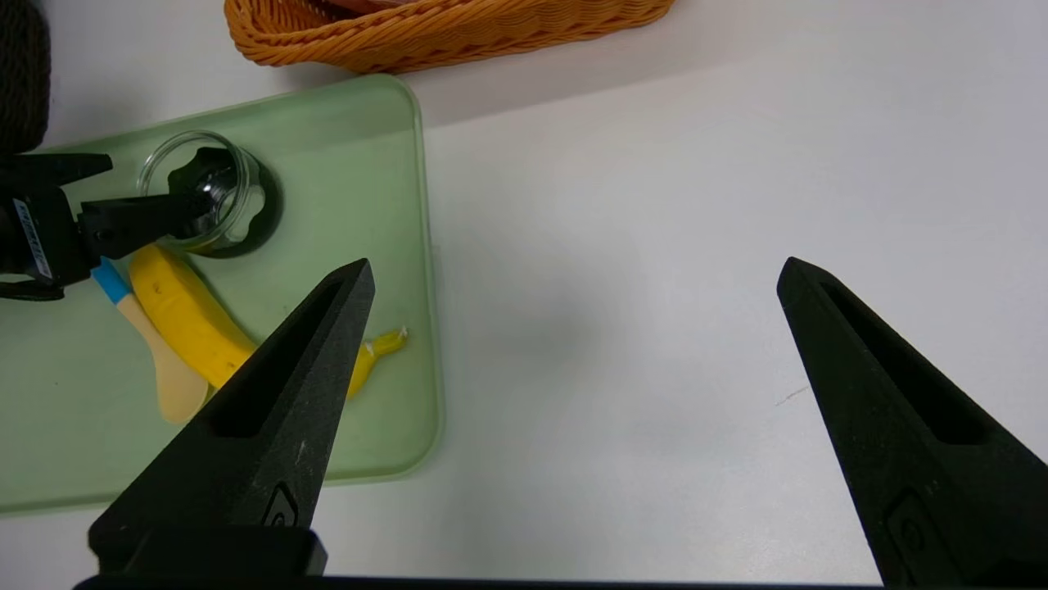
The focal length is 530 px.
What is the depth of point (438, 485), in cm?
31.8
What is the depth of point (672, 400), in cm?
30.4
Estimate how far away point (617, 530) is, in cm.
29.6
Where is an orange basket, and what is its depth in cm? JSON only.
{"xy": [431, 34], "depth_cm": 29.1}
